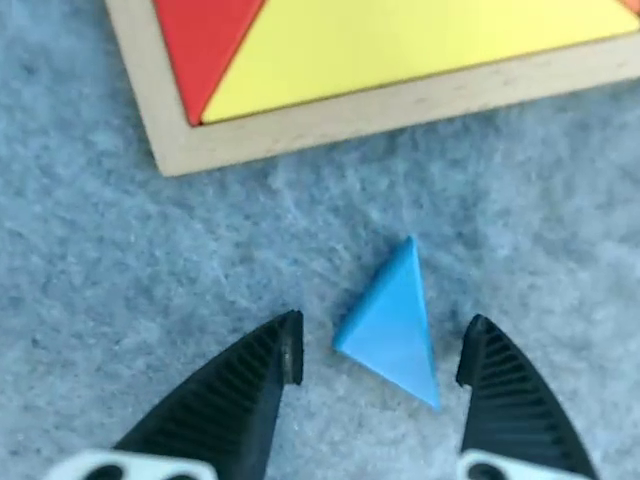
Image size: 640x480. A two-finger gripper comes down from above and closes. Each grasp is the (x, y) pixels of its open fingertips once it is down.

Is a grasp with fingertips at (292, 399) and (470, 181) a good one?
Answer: Yes

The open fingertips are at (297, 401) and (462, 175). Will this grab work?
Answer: Yes

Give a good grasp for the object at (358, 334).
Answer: [[306, 374], [477, 296]]

